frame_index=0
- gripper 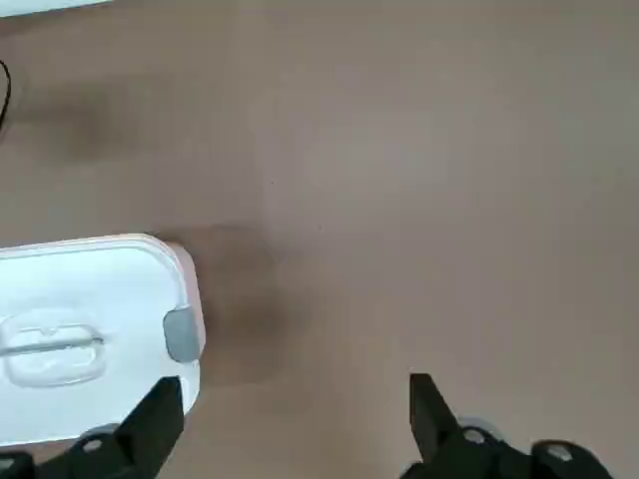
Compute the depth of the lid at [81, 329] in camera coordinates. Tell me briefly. 0.459 m, roughly.
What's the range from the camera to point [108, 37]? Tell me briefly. It's 0.579 m away.
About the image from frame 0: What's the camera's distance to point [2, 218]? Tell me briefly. Approximately 0.598 m.
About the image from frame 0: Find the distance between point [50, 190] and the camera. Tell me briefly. It's about 0.597 m away.
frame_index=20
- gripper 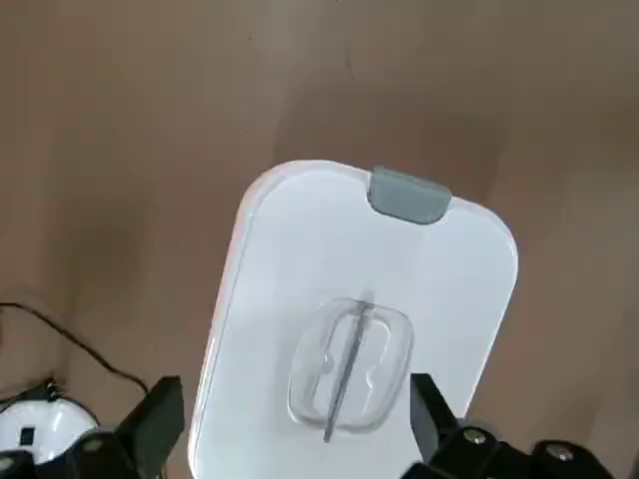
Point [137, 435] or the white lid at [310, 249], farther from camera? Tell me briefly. The white lid at [310, 249] lies farther out.
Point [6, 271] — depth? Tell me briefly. About 0.461 m from the camera.
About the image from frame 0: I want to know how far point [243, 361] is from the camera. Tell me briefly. 0.628 m, roughly.
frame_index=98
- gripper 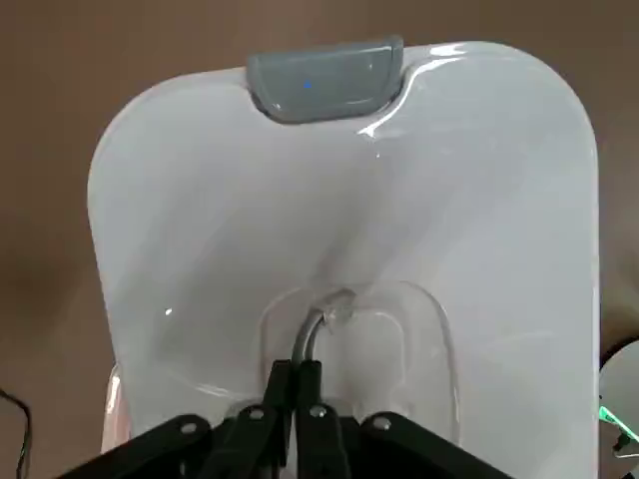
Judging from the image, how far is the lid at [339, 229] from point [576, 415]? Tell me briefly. Approximately 0.143 m.
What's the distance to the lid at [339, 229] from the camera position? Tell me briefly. It's about 0.171 m away.
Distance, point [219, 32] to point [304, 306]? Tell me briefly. Best guess: 0.341 m.
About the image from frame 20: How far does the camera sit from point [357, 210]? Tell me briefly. About 0.302 m from the camera.
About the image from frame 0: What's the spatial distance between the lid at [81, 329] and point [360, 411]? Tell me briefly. It comes to 0.434 m.
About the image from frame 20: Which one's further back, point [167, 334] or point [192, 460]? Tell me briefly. Point [167, 334] is further.
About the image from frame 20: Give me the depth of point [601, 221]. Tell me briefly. That's 0.476 m.
